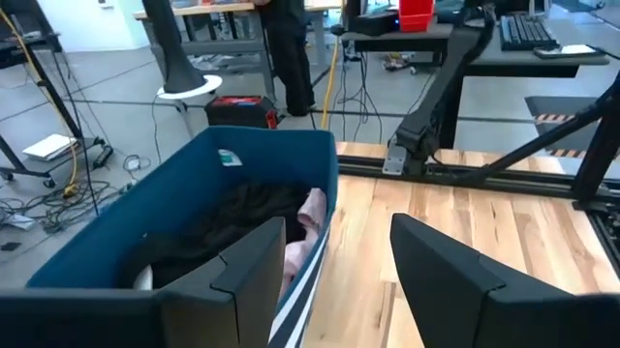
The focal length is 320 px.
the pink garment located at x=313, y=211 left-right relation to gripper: left
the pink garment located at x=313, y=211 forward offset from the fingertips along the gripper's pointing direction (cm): 36.9
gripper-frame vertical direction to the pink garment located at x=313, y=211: down
